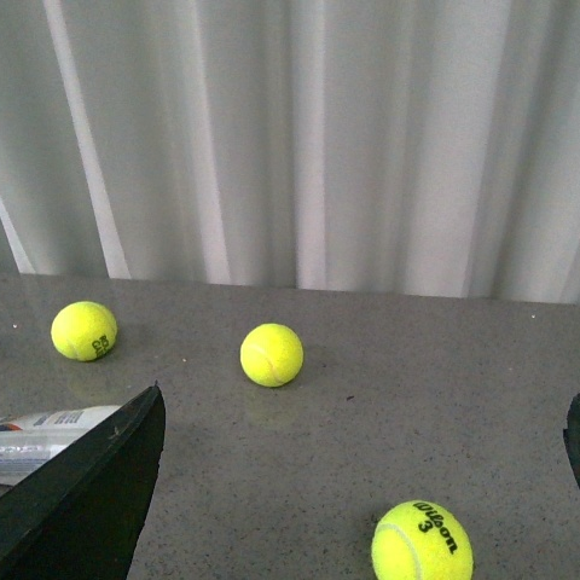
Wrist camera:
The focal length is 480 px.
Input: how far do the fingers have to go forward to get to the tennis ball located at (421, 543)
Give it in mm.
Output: 112
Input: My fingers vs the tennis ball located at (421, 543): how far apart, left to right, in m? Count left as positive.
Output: -0.058
